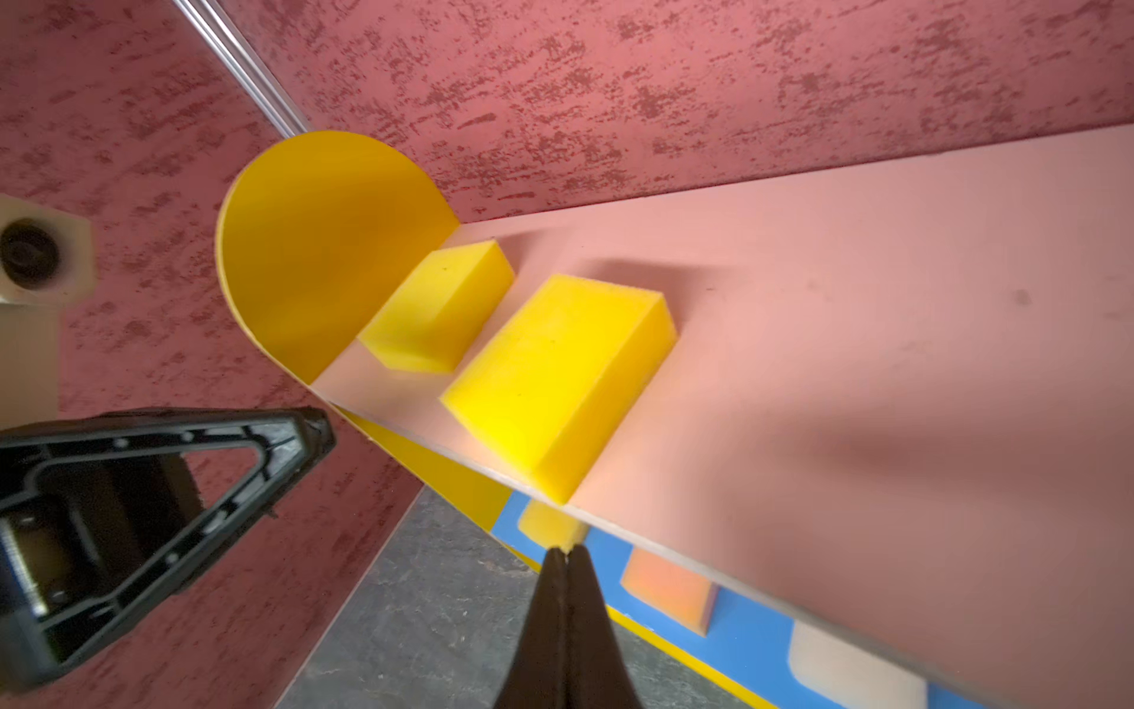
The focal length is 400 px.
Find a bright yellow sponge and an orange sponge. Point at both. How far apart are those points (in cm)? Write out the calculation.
Bright yellow sponge: at (553, 382), depth: about 15.8 cm
Orange sponge: at (663, 584), depth: about 33.1 cm
Offset in the image plane: about 19.5 cm
Depth offset = 33.1 - 15.8 = 17.3 cm
Total distance = sqrt(offset in the image plane^2 + depth offset^2) = sqrt(19.5^2 + 17.3^2) = 26.1 cm
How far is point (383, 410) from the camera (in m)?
0.247
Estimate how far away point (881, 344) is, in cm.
13.7
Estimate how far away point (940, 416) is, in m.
0.115
